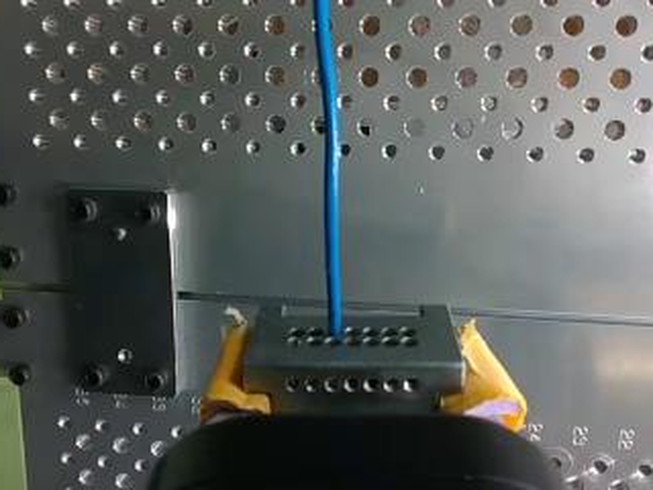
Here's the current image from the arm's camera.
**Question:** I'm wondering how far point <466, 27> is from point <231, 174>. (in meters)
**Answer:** Straight line: 0.116 meters.

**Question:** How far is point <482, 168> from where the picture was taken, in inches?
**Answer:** Estimated at 10.2 inches.

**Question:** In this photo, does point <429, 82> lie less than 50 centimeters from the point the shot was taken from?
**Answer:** yep

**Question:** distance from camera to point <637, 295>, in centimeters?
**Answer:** About 25.9 centimeters from the camera.

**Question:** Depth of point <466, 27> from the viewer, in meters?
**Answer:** 0.249 meters or so.

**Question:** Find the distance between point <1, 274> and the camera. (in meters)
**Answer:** Its depth is about 0.303 meters.

